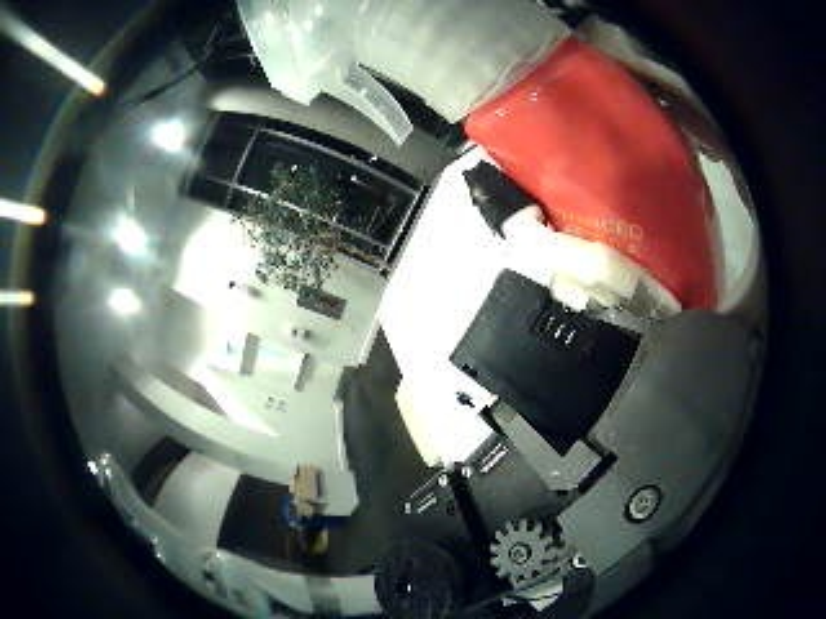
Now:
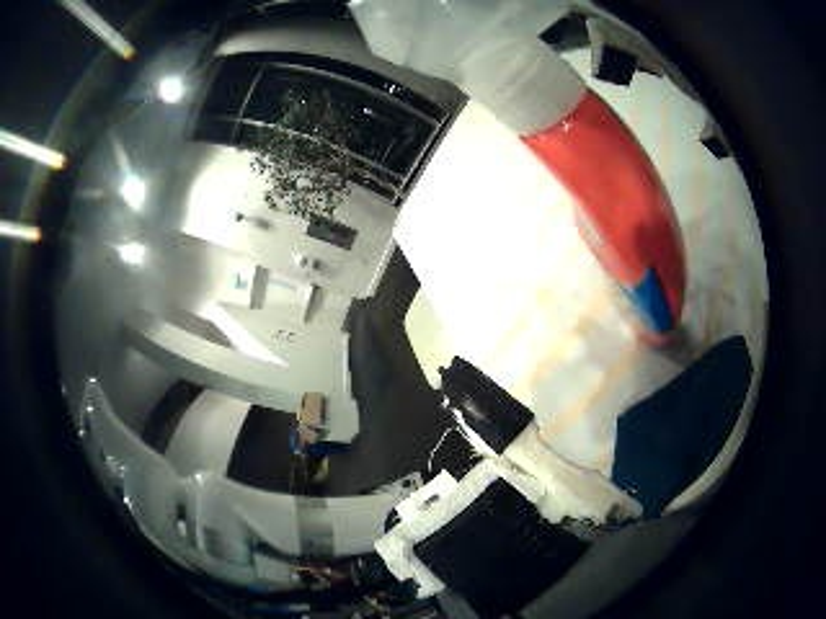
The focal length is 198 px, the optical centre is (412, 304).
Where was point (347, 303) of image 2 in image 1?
[338, 372]
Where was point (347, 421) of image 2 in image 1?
[344, 494]
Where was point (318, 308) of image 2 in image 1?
[310, 377]
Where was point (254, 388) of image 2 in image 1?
[244, 455]
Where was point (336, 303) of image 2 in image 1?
[328, 372]
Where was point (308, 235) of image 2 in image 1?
[298, 306]
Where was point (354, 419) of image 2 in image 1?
[352, 491]
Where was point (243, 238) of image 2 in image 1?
[235, 304]
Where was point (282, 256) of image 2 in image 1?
[273, 325]
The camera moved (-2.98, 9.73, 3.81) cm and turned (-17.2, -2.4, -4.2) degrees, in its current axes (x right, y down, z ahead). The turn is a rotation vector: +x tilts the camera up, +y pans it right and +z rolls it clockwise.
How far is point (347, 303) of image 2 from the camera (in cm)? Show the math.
Same point in image 1: (338, 372)
Lens distortion: small
Without the rotation = (338, 372) rotated by (17.2, 2.4, 4.2) degrees = (348, 305)
Disparity in y = 305 - 303 = 2 px, too small to triangulate
Depth: about 368.1 cm
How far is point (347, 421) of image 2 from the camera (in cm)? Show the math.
Same point in image 1: (344, 494)
Lens distortion: too large to triangulate
Depth: about 216.9 cm
